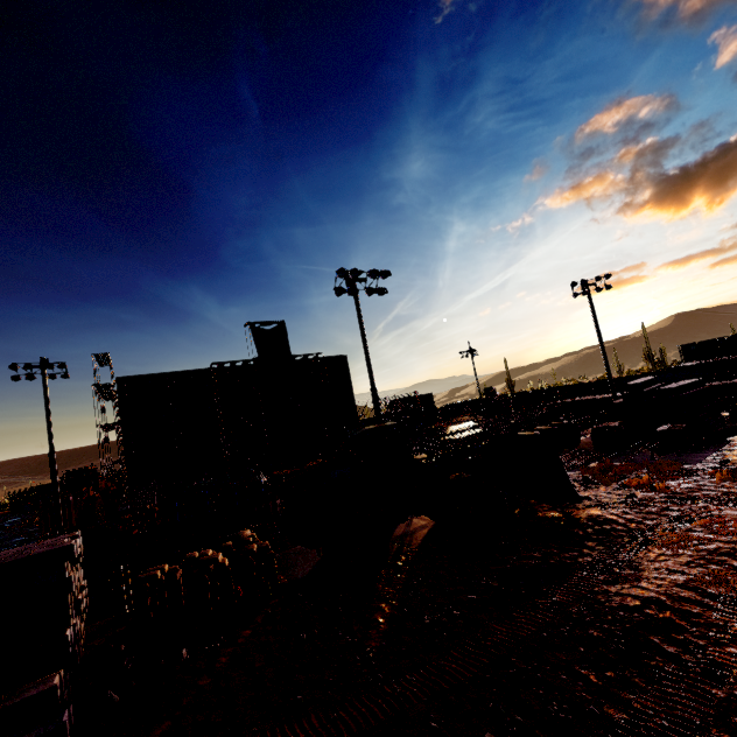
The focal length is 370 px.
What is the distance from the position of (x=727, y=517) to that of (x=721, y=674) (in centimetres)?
692

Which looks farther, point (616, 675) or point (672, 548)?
point (672, 548)

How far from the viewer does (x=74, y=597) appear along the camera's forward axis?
377 inches

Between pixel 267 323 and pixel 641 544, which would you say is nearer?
pixel 641 544

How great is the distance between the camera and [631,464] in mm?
17310

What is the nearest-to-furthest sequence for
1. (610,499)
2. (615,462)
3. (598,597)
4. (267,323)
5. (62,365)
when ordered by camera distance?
1. (598,597)
2. (610,499)
3. (615,462)
4. (62,365)
5. (267,323)

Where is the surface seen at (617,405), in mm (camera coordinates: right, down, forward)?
(15271, 2226, 23042)

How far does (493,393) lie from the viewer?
60196 mm

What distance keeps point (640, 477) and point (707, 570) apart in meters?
8.26

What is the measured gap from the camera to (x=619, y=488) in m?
14.6

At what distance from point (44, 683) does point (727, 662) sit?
12.4 m

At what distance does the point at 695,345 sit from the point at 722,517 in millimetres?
51682

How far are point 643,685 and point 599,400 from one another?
55.7 m

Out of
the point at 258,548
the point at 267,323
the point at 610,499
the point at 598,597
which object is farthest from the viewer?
the point at 267,323

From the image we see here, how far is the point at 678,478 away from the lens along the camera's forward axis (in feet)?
48.1

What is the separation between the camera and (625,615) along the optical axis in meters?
7.32

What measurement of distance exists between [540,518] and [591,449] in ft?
39.1

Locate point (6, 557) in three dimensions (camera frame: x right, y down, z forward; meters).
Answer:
(-8.87, 4.63, 9.09)

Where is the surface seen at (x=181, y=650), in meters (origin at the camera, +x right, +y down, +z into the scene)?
(-4.38, 6.57, 8.72)

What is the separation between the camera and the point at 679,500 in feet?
40.4

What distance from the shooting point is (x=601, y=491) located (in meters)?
14.8

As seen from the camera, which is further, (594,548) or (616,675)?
(594,548)

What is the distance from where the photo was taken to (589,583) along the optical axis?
28.6 feet
